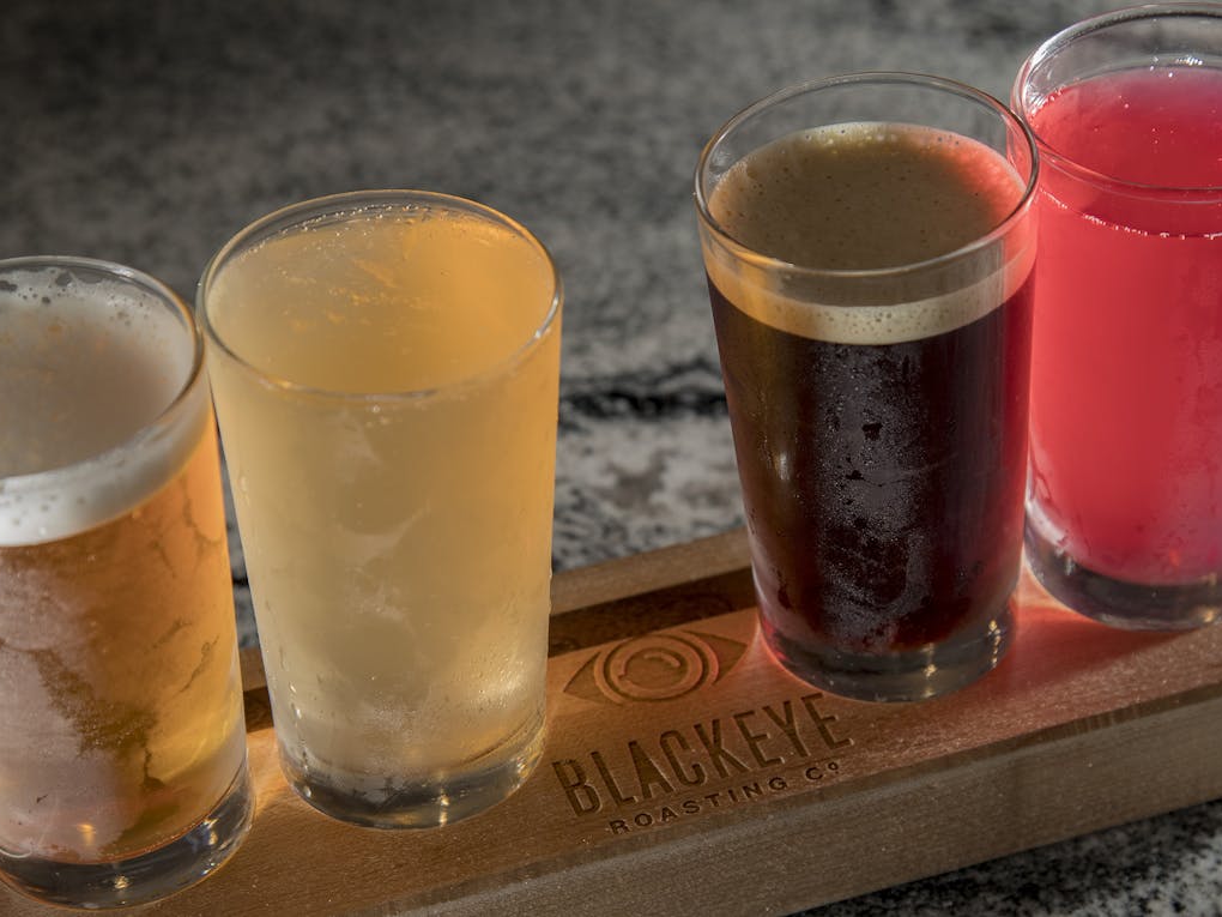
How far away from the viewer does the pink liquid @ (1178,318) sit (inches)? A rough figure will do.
I'd say 23 in.
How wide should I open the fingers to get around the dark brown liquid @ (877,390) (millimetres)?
That'd be about 53 mm.
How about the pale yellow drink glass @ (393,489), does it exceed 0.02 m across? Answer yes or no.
Yes.
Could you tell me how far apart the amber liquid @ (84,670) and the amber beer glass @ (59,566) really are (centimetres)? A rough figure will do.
Roughly 2 cm in a straight line.
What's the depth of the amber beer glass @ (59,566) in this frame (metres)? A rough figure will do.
That's 0.53 m.
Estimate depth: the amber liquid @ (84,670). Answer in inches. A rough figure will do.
Close to 21 in.
